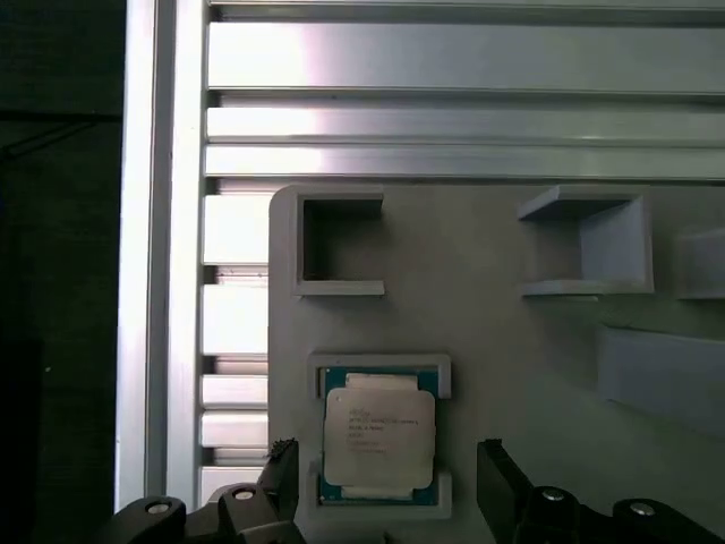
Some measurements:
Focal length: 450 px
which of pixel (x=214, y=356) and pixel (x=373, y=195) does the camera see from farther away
pixel (x=214, y=356)
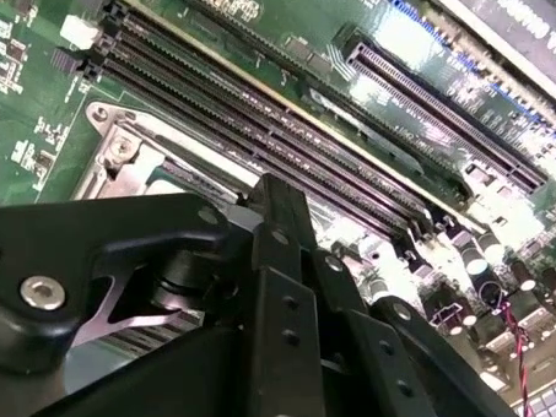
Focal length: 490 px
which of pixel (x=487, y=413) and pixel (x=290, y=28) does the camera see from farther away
pixel (x=290, y=28)
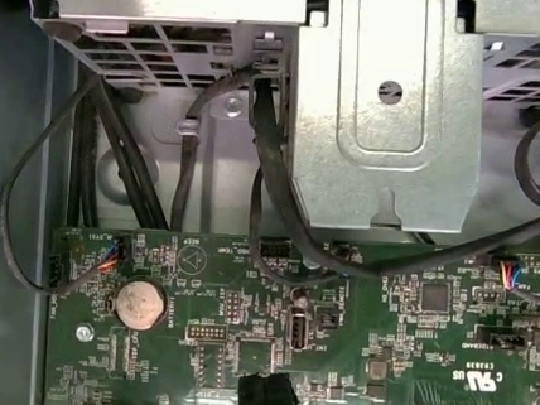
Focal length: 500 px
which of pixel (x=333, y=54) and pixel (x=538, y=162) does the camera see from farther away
pixel (x=538, y=162)
